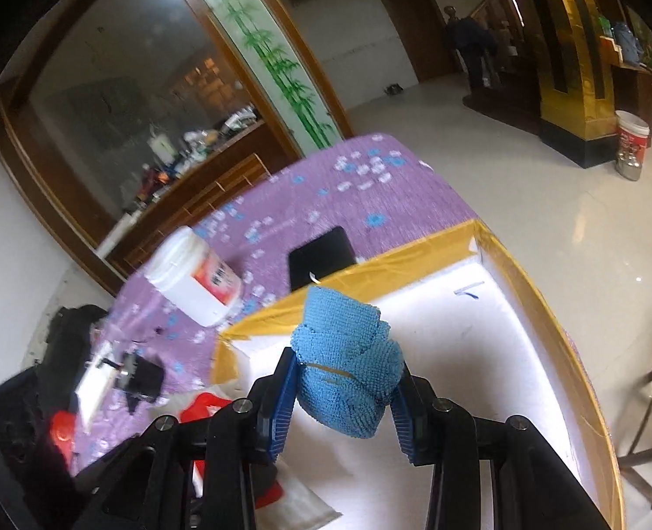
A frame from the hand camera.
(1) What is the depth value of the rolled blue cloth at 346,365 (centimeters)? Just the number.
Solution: 9.2
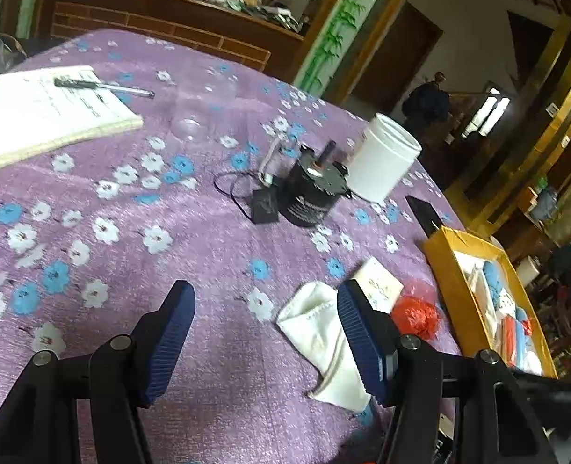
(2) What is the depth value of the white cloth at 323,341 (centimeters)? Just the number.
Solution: 18.8
